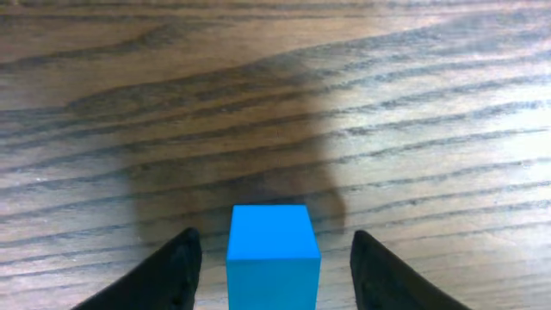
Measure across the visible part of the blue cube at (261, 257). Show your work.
True size: about 2.5 cm
Edges: (226, 257), (320, 257)
Apparent size = 320 - 226 = 94 px
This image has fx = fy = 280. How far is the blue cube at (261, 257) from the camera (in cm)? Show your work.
Distance = focal length * true size / apparent size = 280 * 2.5 / 94 = 7.4 cm
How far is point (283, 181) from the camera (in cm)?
9.4
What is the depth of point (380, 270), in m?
0.073
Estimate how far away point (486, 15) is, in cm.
7.9
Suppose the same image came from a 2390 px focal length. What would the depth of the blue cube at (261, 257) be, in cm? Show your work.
Distance = focal length * true size / apparent size = 2390 * 2.5 / 94 = 63.6 cm
